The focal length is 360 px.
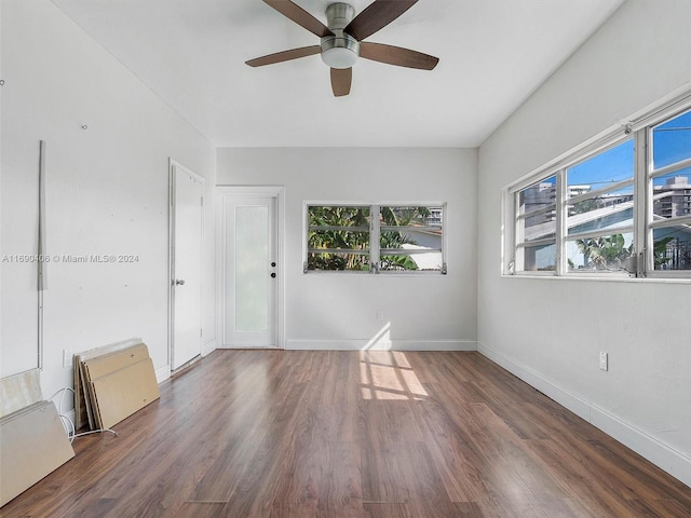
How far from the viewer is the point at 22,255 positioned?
79.6 inches

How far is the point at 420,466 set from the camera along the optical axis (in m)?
1.98

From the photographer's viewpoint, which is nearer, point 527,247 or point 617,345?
point 617,345

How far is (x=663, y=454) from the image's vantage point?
6.31 feet

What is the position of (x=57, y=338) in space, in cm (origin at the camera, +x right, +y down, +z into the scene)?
(-180, 50, 228)

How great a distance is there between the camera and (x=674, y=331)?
1880 mm

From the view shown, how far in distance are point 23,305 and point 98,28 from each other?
73.6 inches

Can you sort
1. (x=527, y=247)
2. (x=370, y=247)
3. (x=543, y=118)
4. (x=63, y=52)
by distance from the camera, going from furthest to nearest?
(x=370, y=247) → (x=527, y=247) → (x=543, y=118) → (x=63, y=52)

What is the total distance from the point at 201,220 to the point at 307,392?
248cm

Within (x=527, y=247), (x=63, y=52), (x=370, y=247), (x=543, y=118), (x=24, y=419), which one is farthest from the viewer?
(x=370, y=247)

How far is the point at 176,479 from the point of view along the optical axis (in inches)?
73.2

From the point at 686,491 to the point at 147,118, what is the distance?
441 cm

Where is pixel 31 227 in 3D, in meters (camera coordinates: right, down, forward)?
(-1.80, -0.18, 2.08)

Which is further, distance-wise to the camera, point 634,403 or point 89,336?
point 89,336

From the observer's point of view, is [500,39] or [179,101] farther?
[179,101]

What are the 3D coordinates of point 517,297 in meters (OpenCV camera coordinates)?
(1.74, 0.39, 3.68)

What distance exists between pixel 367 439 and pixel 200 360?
8.84 ft

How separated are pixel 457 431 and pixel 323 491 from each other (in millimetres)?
1068

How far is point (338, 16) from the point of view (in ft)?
7.22

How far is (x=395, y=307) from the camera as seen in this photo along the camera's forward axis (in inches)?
189

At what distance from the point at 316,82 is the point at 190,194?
196 centimetres

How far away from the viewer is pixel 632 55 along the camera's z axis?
214cm

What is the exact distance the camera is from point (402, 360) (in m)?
4.26
